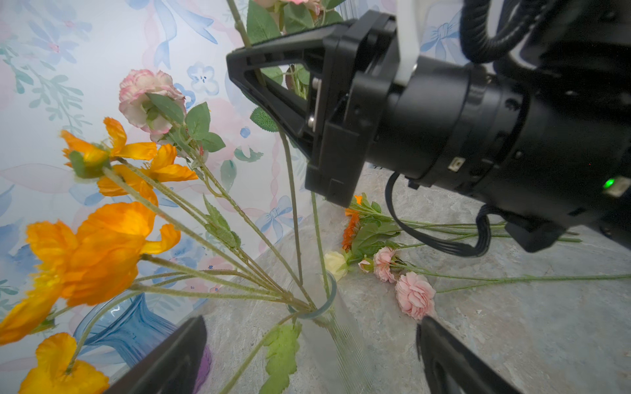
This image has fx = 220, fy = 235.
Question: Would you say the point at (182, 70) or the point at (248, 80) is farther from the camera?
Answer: point at (182, 70)

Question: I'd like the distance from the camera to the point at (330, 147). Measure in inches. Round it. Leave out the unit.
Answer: 4

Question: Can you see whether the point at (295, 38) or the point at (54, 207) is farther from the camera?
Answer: point at (54, 207)

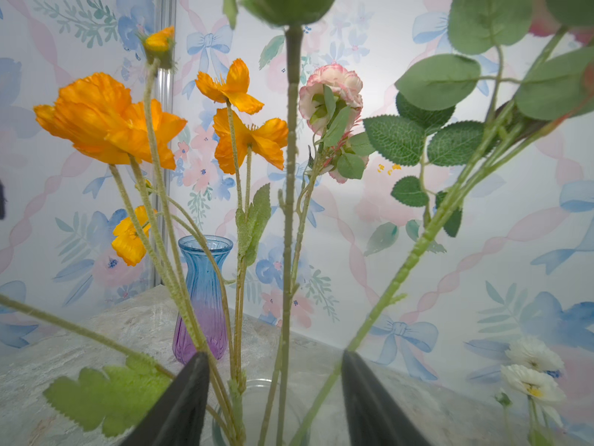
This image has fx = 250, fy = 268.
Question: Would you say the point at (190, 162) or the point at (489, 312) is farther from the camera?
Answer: point at (190, 162)

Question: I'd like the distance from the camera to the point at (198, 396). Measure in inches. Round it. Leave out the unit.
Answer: 3

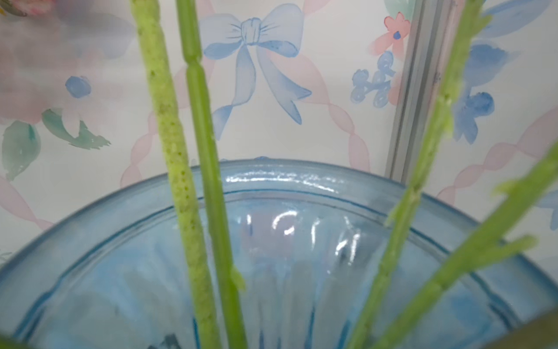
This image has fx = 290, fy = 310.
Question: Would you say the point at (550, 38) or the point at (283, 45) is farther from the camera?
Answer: point at (283, 45)

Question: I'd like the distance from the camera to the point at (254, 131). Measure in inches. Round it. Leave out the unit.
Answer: 18

